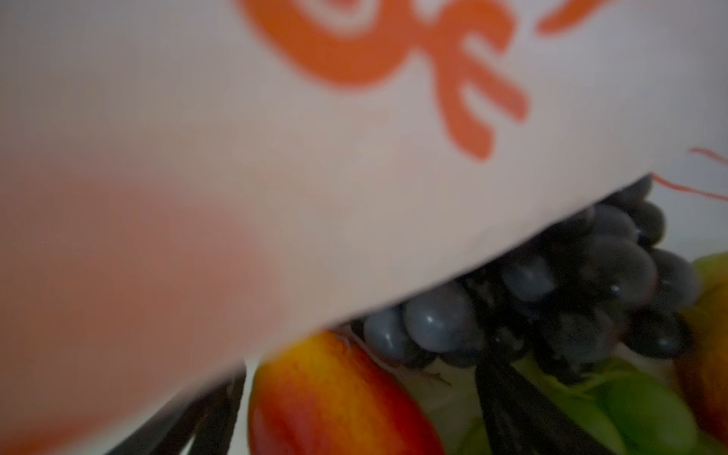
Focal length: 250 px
How far do the fingertips need to slide left or right to match up with the red-yellow mango-shaped fruit at (334, 406), in centimeters? Use a full sentence. Centering the tool tip on the red-yellow mango-shaped fruit at (334, 406) calls for a sideways translation of 0.8 centimeters to the left.
